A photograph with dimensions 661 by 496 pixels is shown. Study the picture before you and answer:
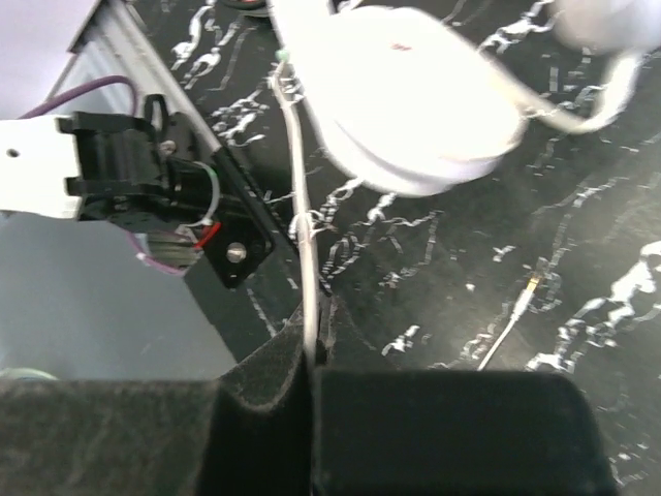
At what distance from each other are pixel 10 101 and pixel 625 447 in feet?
2.485

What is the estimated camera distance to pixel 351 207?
386mm

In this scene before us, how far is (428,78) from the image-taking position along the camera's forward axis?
0.570 ft

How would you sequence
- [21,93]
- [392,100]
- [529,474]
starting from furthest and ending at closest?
[21,93]
[392,100]
[529,474]

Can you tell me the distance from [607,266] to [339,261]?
0.667 feet

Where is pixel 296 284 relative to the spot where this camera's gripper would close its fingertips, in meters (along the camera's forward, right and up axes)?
(0.265, -0.028, -0.015)

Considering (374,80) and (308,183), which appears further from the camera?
(308,183)

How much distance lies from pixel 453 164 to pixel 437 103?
0.024 meters

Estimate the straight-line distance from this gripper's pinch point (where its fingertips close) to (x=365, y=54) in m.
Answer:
0.099

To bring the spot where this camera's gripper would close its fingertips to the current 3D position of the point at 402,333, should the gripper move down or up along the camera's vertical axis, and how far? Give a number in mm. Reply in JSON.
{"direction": "down", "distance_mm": 50}

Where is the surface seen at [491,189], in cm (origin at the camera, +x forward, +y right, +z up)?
(33.0, 12.0, 4.3)

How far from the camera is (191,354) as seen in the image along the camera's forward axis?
1.546 feet

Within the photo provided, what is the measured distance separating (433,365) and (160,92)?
41.5 cm

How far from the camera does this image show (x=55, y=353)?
593 mm

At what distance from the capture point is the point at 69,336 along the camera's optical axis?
580mm

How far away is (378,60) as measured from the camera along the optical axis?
0.569ft

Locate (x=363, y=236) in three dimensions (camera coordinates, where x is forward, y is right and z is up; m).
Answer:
(0.380, 0.028, 0.010)

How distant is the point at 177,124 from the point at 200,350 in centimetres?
24.2

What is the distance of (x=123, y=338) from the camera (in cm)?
52.7

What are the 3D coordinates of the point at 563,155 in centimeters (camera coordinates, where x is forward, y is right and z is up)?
(30.6, 16.3, 6.5)

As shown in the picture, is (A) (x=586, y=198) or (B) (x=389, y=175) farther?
(A) (x=586, y=198)

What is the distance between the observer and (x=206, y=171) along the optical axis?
0.443m

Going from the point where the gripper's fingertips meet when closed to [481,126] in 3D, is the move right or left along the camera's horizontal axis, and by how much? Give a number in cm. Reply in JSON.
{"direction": "right", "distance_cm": 6.2}

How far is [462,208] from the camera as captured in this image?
13.37 inches

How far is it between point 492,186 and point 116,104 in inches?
17.99

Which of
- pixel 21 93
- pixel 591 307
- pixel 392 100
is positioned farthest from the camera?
pixel 21 93

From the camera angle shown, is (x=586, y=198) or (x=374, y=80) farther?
(x=586, y=198)
